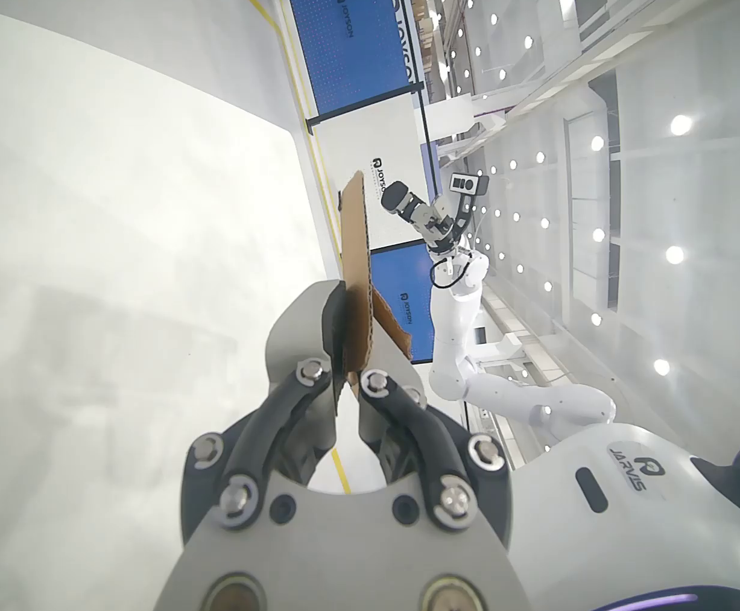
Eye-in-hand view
Please report the distance between the lens and pixel x=579, y=161. I need it in feet.

14 ft

What is the distance between the camera and pixel x=339, y=465? I need it in feet.

7 ft

Camera distance of pixel x=634, y=265? I need it in feet.

13 ft

please estimate depth for pixel x=596, y=377
I need it in feet.

15 ft

What is the depth value of pixel x=359, y=462? I need it in feet.

9 ft

Can you measure pixel x=596, y=377 to pixel x=634, y=265? I need it in feet.

6 ft

From the camera's point of view, is pixel x=347, y=53 or pixel x=587, y=133 farther away?

Pixel x=587, y=133

